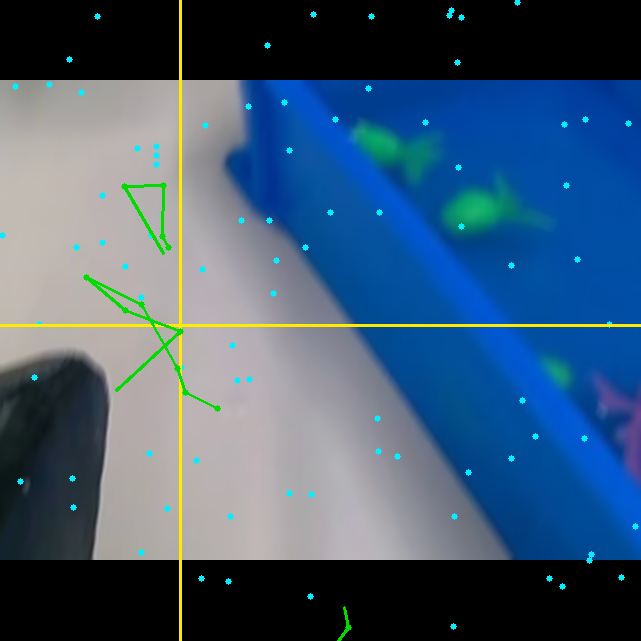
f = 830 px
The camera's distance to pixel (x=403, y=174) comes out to 333 mm.
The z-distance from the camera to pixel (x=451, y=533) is 250 mm.
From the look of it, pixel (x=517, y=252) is 307 mm from the camera.
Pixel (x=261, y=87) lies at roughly 280 mm from the camera.
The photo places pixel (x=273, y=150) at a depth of 296 mm.
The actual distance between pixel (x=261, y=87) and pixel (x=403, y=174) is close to 78 mm.
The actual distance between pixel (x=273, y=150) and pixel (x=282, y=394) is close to 87 mm.
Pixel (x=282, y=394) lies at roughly 281 mm from the camera.
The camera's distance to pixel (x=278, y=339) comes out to 295 mm.
